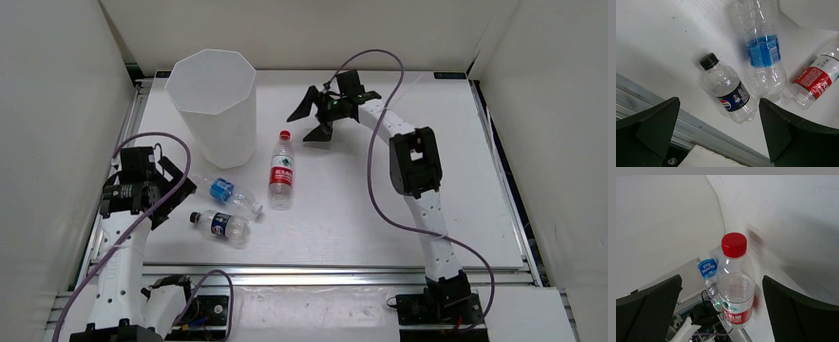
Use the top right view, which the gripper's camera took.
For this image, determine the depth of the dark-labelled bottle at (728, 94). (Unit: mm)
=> The camera is 259 mm from the dark-labelled bottle at (728, 94).
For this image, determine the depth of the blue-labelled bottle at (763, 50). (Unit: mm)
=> The camera is 245 mm from the blue-labelled bottle at (763, 50).
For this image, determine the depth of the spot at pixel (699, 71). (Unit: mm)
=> The camera is 282 mm from the spot at pixel (699, 71).
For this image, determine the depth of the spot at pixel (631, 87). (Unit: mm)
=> The camera is 253 mm from the spot at pixel (631, 87).
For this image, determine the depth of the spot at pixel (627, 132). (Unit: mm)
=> The camera is 71 mm from the spot at pixel (627, 132).
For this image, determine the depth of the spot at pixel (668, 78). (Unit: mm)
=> The camera is 268 mm from the spot at pixel (668, 78).
